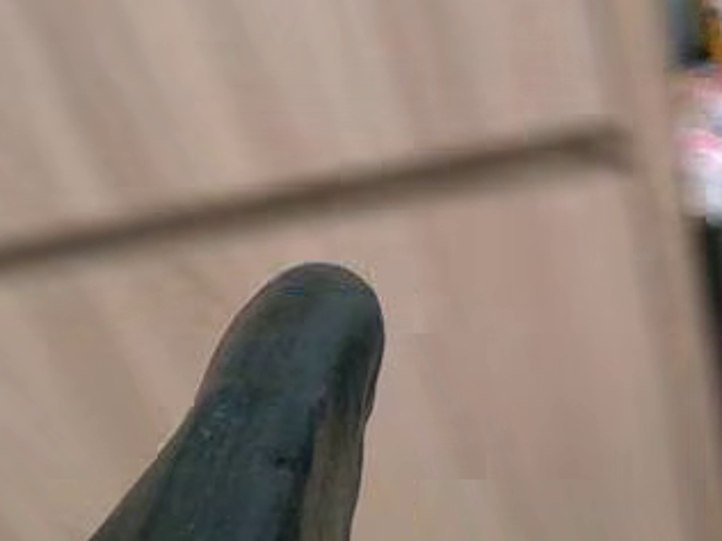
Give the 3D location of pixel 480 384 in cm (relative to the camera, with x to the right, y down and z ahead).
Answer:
(6.2, 5.9, 47.5)

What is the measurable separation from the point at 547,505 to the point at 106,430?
0.262 meters

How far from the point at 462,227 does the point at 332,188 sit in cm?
6.4

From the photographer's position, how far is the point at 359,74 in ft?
1.328

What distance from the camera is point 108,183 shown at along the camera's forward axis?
1.551 feet

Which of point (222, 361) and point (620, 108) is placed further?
point (620, 108)

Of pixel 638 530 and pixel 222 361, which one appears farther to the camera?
pixel 638 530

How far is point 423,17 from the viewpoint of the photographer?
384mm

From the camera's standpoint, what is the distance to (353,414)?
0.293 ft

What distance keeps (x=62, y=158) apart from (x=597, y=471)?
31.5 cm

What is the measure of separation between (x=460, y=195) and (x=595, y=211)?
62 millimetres

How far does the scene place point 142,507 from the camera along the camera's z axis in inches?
2.55

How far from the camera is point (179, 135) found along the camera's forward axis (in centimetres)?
44.6

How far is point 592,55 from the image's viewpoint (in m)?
0.372

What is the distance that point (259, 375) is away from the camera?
2.99 inches

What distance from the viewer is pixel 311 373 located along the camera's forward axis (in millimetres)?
78

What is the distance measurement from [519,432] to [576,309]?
0.280ft

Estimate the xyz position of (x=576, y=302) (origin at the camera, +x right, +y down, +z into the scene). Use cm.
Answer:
(10.3, 1.5, 43.5)

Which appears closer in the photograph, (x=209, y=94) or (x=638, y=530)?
(x=209, y=94)

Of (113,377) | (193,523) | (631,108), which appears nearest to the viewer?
(193,523)

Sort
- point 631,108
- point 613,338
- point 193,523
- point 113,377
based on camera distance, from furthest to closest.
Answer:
point 113,377 → point 613,338 → point 631,108 → point 193,523

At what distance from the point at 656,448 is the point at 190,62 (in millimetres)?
298

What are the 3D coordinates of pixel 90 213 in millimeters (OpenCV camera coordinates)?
(-134, -28, 486)
